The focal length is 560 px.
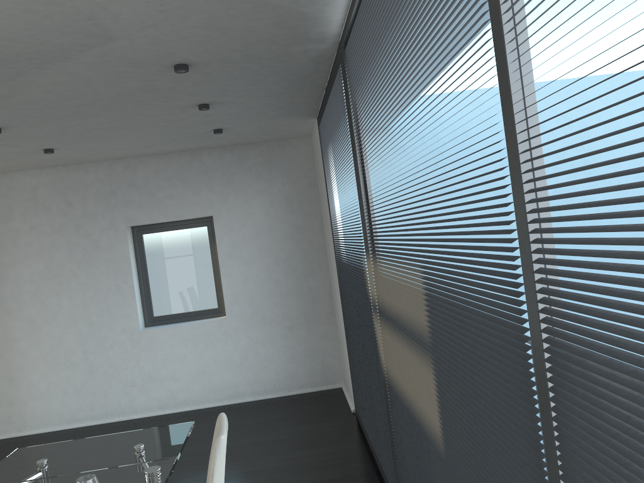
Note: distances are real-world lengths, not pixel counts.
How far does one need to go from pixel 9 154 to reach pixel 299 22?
3.39 metres

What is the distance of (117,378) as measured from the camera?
5813mm

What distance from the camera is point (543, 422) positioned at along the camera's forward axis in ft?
3.60

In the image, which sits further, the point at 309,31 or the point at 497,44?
the point at 309,31

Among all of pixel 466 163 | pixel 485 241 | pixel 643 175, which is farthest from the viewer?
pixel 466 163

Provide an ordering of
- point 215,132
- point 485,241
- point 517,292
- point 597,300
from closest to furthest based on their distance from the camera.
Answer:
point 597,300 → point 517,292 → point 485,241 → point 215,132

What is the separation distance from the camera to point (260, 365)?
592cm

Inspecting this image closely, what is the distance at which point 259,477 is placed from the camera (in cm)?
395

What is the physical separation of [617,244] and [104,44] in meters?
2.61

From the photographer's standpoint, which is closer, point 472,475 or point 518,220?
point 518,220

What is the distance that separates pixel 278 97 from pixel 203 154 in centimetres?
198

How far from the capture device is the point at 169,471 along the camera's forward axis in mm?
2368

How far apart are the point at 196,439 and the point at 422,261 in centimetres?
377

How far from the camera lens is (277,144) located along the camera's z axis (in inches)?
233

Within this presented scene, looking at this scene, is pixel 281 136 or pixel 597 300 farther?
pixel 281 136

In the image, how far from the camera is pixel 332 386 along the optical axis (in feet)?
19.6

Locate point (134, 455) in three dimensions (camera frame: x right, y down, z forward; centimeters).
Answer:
(-88, 101, 262)

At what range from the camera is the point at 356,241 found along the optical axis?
3530 mm

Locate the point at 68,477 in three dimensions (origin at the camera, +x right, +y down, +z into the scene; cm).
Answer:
(-112, 104, 246)

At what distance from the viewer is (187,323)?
589 centimetres

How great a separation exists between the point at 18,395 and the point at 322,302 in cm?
327

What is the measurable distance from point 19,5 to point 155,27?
569 mm

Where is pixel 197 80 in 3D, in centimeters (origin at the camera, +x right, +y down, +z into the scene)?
(-77, -100, 346)
